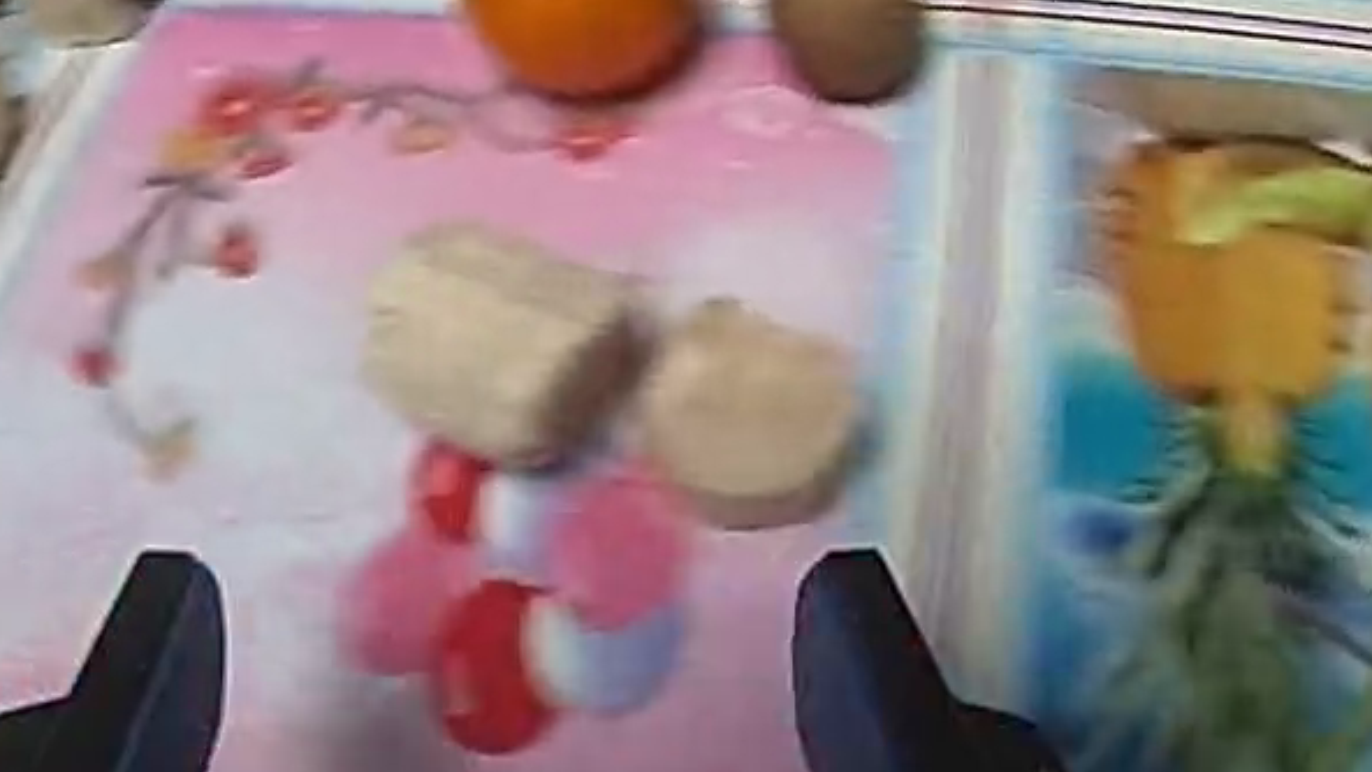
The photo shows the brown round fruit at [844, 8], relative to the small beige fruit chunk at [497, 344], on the right.
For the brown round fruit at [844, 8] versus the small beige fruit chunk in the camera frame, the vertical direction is up.
